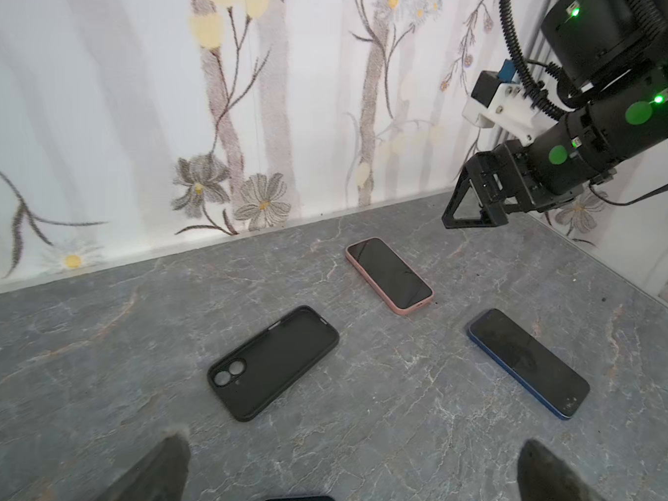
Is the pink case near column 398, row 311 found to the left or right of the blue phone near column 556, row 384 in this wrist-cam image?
left
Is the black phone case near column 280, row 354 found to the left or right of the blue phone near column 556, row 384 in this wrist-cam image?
left
